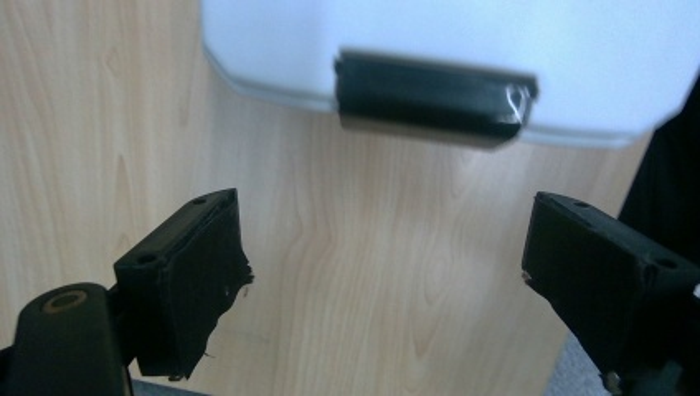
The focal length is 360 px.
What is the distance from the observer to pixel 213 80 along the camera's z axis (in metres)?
0.275

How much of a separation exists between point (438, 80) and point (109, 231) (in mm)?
329

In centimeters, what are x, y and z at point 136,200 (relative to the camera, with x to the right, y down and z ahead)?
(-18.8, 0.2, 31.3)

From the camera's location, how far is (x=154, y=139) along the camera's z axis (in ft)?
0.965

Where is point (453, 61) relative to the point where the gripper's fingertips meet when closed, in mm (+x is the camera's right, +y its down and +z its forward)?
(27, -55, 12)

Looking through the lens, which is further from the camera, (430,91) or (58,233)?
(58,233)

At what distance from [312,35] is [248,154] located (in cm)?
18.0

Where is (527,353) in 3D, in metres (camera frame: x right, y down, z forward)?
(0.160, 0.140, 0.321)

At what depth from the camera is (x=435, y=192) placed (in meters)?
0.285

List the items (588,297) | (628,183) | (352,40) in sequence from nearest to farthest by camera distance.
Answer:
1. (588,297)
2. (352,40)
3. (628,183)

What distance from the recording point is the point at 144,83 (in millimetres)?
281

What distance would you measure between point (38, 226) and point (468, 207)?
38.7 centimetres

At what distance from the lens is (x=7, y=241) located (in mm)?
339

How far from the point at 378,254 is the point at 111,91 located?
0.255 metres

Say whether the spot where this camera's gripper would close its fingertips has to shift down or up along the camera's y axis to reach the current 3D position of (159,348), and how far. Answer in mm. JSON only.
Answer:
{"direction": "down", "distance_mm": 21}

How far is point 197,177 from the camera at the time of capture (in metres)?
0.301

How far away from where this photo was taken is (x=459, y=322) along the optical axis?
0.318 m

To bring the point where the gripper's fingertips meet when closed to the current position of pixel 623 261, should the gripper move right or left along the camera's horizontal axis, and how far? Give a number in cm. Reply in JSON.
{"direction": "right", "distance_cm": 4.3}

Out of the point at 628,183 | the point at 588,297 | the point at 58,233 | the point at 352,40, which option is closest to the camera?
the point at 588,297

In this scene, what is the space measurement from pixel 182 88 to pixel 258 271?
16.5cm

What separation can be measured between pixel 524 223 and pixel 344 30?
22.8 centimetres

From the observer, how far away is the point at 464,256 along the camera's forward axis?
29.8cm

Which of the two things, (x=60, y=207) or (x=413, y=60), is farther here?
(x=60, y=207)

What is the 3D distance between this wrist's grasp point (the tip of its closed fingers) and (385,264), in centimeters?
20.1

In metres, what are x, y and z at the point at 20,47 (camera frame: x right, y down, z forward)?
(-0.258, -0.119, 0.280)

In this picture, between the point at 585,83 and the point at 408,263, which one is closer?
the point at 585,83

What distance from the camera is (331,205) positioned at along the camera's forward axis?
0.296 metres
